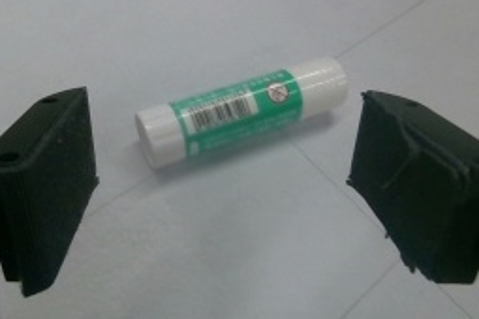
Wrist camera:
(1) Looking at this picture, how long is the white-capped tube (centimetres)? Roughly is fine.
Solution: 10
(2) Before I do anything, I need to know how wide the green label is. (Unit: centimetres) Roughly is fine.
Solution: 2
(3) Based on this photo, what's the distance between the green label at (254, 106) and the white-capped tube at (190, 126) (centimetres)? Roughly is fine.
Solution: 3
